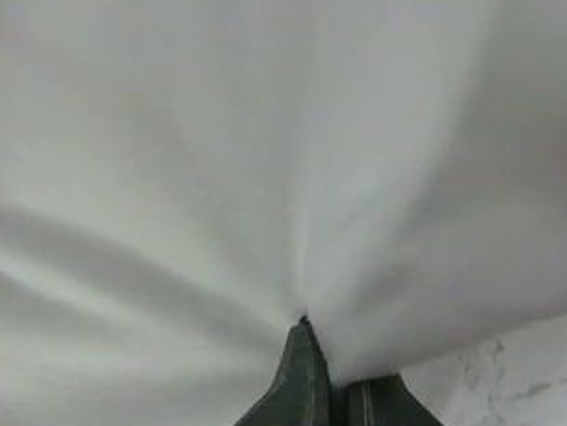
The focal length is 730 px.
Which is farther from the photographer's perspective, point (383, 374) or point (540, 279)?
point (540, 279)

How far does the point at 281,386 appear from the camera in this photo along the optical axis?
0.111m

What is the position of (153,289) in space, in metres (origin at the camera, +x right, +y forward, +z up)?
(-0.028, 0.162, -0.017)

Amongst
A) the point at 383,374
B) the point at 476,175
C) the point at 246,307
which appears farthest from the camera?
the point at 246,307

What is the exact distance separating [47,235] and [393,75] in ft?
0.269

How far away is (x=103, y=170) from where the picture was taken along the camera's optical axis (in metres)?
0.154

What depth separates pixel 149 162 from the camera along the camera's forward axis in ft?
0.495

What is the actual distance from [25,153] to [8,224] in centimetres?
1.7

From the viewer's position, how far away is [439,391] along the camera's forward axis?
16.5cm

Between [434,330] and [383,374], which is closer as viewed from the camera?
[383,374]

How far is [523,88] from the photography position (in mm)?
130

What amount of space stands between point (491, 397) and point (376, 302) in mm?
40

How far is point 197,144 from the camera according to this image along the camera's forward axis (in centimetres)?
14.7

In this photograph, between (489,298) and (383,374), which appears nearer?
(383,374)

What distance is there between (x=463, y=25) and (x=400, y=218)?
3.9 centimetres

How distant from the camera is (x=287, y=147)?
5.67 inches

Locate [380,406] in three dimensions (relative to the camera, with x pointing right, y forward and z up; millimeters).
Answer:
(13, 99, -27)

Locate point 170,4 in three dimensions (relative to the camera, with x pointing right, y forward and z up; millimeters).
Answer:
(-21, 138, 38)

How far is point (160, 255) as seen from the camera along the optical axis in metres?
0.158

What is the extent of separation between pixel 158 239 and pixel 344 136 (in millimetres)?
46

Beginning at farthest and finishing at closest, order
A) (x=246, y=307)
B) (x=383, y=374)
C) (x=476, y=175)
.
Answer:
(x=246, y=307) → (x=476, y=175) → (x=383, y=374)

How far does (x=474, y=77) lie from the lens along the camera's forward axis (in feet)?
0.431

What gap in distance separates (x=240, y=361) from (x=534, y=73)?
0.088 m
